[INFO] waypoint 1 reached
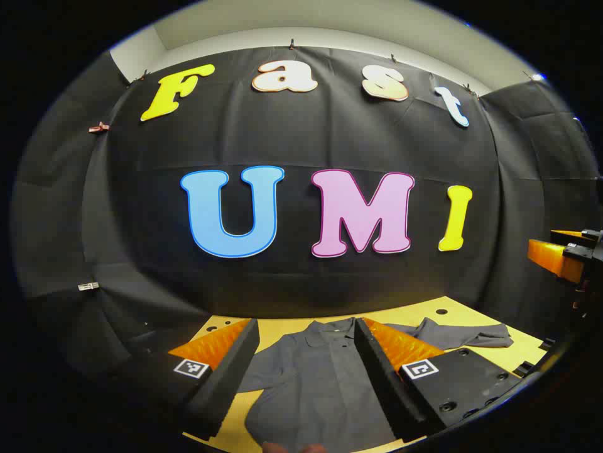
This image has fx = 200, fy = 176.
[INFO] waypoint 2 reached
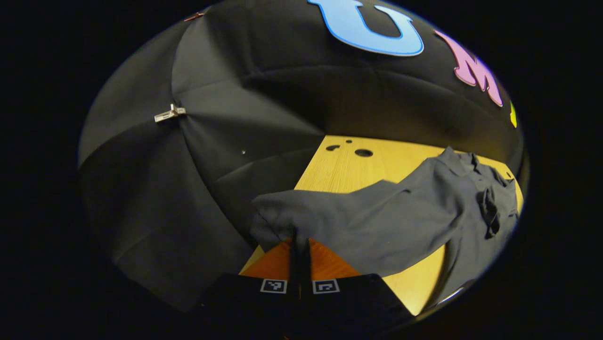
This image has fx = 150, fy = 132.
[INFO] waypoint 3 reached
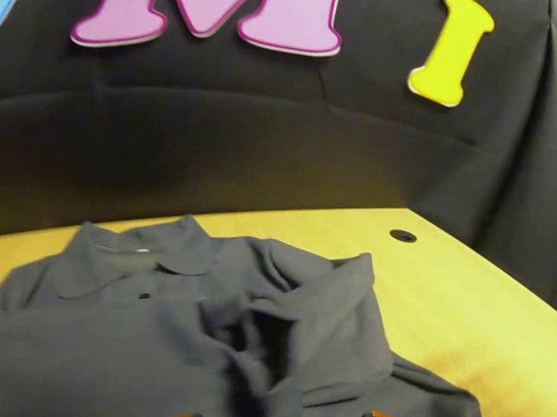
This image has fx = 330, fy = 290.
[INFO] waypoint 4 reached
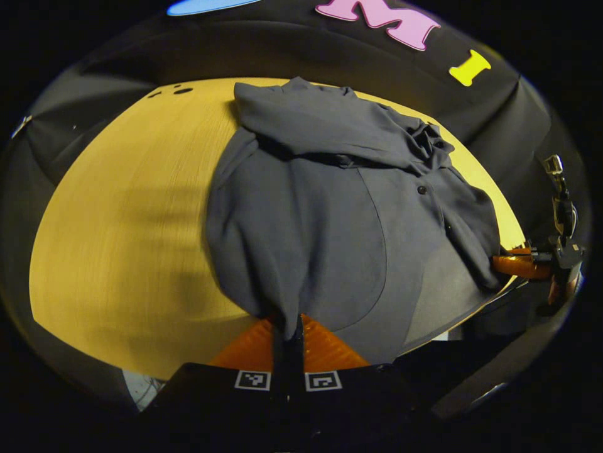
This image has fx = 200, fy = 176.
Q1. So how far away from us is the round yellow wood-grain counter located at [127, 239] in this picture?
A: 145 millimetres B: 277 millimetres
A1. A: 145 millimetres

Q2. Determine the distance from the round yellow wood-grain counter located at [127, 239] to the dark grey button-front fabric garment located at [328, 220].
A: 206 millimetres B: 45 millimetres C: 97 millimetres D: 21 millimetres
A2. A: 206 millimetres

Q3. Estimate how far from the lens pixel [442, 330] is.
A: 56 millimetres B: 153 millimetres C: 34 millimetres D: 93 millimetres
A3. B: 153 millimetres

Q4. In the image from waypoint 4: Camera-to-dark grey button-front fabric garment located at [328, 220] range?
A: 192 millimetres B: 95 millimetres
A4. A: 192 millimetres

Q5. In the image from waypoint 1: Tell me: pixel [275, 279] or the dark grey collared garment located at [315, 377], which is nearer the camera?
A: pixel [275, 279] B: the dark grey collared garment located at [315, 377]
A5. B: the dark grey collared garment located at [315, 377]

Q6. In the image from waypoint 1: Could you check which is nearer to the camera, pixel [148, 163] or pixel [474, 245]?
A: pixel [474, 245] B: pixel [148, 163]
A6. B: pixel [148, 163]

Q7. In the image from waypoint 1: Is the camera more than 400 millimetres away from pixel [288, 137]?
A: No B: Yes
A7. B: Yes

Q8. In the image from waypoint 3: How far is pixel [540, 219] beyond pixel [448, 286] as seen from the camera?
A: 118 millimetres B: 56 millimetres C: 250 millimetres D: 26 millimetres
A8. A: 118 millimetres

